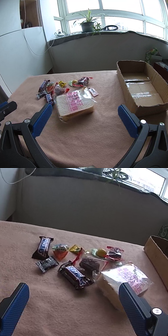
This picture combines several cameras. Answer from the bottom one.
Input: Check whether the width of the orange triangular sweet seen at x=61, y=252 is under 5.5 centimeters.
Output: Yes
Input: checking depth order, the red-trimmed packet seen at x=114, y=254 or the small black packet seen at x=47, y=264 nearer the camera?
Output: The small black packet
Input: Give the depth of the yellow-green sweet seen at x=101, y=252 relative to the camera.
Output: 36.5 centimeters
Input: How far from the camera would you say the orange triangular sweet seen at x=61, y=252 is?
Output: 32.6 centimeters
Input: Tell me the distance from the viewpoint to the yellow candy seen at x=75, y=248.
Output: 36.4 centimeters
